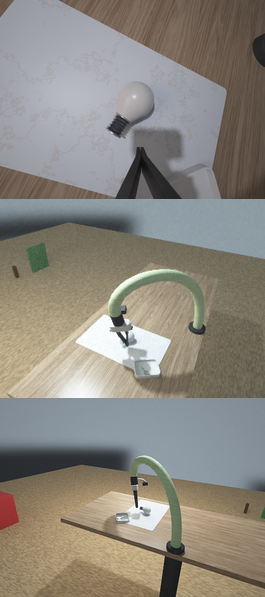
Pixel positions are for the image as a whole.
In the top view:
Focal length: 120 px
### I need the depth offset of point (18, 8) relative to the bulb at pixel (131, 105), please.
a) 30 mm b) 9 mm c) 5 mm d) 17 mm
a

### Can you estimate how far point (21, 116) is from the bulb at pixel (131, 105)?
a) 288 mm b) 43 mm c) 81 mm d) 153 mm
d

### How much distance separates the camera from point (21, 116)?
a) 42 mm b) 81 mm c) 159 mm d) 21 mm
c

